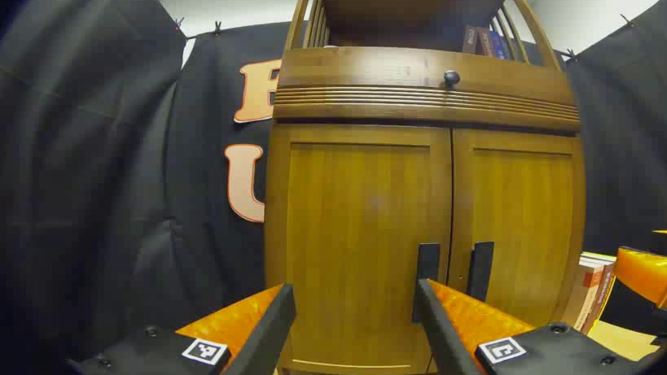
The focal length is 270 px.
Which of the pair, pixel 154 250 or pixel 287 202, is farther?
pixel 154 250

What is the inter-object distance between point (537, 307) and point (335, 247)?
415 mm

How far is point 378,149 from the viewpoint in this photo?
1.288 feet

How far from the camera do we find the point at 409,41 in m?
0.780

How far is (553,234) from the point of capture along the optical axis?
339 millimetres

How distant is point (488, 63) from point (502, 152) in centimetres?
19.6

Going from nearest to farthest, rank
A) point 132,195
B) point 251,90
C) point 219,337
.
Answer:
point 219,337 < point 132,195 < point 251,90

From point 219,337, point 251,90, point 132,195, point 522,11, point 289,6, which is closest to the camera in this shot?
point 219,337

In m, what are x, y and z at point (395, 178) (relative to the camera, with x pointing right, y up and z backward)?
(0.094, 0.015, -0.389)

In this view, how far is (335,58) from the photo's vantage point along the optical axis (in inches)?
16.14

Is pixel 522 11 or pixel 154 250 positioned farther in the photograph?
pixel 154 250

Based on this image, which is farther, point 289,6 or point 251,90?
point 289,6

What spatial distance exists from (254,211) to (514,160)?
2.714 ft

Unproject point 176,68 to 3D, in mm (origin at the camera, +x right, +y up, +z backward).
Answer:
(-763, 616, -951)

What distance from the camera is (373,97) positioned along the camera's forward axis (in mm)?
391

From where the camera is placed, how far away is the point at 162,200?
2.905 feet

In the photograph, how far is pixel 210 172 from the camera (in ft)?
3.267

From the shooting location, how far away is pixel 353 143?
39.6cm

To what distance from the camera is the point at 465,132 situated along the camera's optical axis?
374 millimetres

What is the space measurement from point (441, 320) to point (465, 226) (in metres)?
0.314

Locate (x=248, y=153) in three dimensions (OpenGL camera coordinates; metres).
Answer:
(-0.318, 0.140, -0.928)

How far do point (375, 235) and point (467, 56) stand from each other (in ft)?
1.305

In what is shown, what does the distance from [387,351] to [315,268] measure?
232 mm
